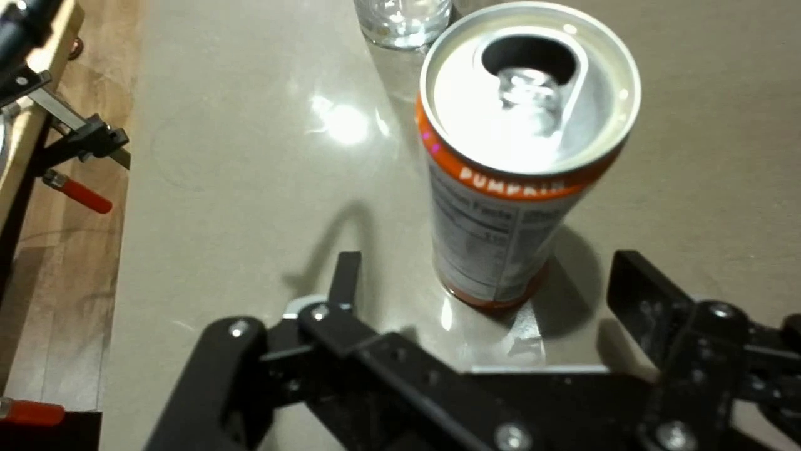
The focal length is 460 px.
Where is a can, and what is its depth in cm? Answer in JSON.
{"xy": [494, 232], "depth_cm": 13.6}
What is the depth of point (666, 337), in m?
0.13
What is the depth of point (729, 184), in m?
0.24
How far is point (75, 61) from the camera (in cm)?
160.0
